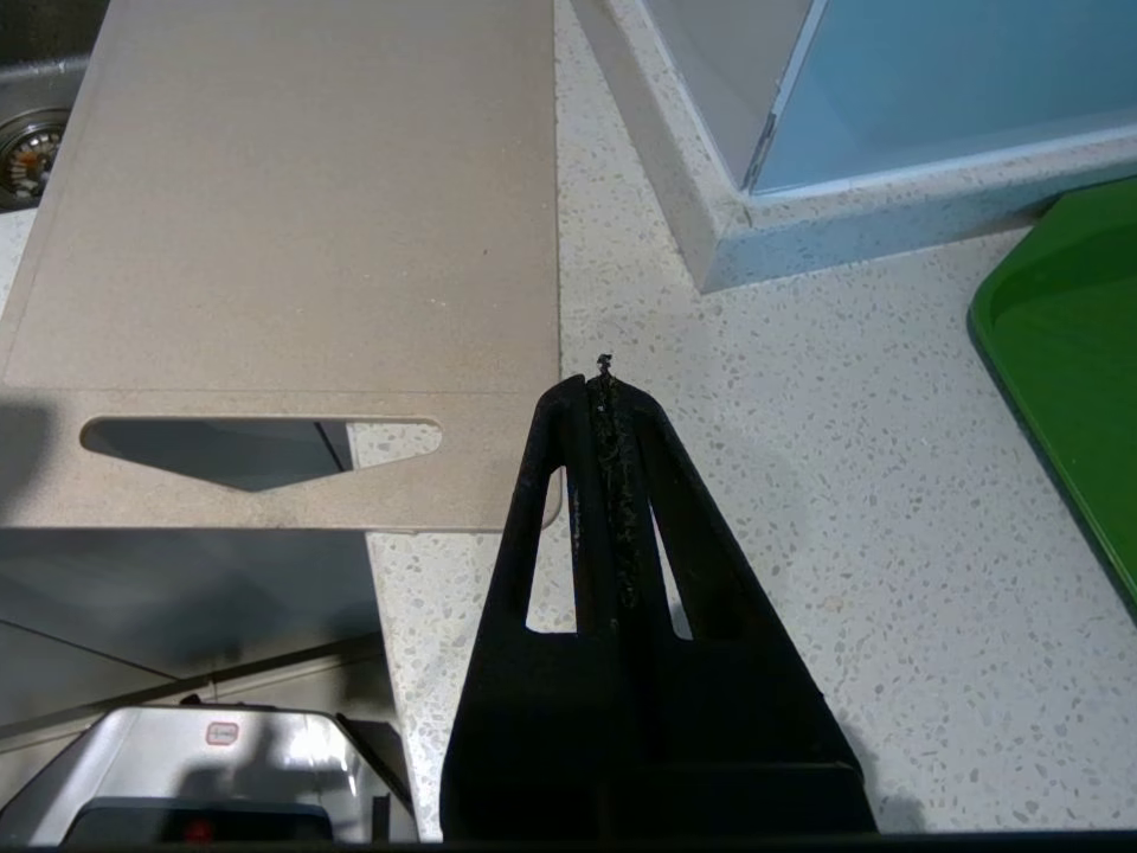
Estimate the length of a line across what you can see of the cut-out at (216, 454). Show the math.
Physical size ~ 13.4 cm
Edge pixels: (107, 454), (418, 454)
Size in pixels = 418 - 107 = 311 px
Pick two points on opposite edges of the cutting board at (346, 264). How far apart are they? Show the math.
Physical size ~ 24.7 cm
Edge pixels: (22, 262), (556, 266)
Size in pixels = sqrt((556 - 22)**2 + (266 - 262)**2) = 534 px
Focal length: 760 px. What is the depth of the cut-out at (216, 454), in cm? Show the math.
Depth = focal length * physical size / size in pixels = 760 * 13.4 / 311 = 32.7 cm
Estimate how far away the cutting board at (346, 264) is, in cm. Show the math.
Depth = focal length * physical size / size in pixels = 760 * 24.7 / 534 = 35.2 cm
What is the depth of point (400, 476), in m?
0.305
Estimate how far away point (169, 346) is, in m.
0.331
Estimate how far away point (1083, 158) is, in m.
0.343
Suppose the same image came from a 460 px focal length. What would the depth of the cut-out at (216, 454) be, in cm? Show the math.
Depth = focal length * physical size / size in pixels = 460 * 13.4 / 311 = 19.8 cm
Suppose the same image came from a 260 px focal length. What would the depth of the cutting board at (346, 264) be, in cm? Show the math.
Depth = focal length * physical size / size in pixels = 260 * 24.7 / 534 = 12.0 cm
